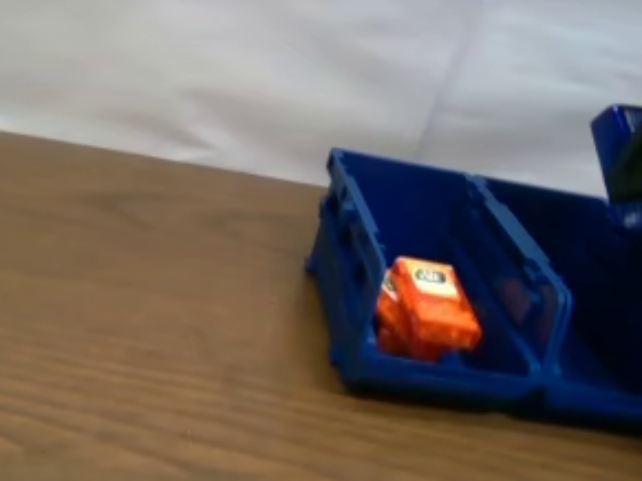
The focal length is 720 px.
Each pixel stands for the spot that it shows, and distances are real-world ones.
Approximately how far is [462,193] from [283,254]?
0.408 feet

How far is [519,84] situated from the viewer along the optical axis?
60.9 centimetres

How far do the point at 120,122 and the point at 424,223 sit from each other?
0.833 ft

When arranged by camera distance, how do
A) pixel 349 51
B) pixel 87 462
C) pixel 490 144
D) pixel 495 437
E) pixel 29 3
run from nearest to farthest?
1. pixel 87 462
2. pixel 495 437
3. pixel 29 3
4. pixel 349 51
5. pixel 490 144

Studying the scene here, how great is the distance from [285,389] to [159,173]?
0.257m

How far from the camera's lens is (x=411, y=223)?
0.509 metres

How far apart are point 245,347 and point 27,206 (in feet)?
0.633

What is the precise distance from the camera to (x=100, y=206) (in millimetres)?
500

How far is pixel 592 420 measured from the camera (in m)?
0.436

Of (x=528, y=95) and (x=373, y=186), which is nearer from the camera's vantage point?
(x=373, y=186)

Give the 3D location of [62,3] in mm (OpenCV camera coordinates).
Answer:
(-193, -180, 521)

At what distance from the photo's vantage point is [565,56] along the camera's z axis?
60.4cm

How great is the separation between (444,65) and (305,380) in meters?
0.303

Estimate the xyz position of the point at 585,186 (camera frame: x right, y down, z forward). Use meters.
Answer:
(0.217, -0.044, 0.664)

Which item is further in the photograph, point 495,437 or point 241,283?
point 241,283

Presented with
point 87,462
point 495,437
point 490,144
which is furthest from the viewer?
point 490,144

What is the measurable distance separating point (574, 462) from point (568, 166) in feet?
1.020

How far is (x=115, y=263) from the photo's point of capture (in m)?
0.442

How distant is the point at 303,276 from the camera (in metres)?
0.496

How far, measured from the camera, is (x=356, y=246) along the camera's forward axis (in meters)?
0.403

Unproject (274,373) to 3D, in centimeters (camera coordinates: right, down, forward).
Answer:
(-2.6, 7.3, 39.3)

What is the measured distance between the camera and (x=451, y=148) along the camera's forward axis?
2.057 feet

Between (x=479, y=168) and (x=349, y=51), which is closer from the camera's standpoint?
(x=349, y=51)
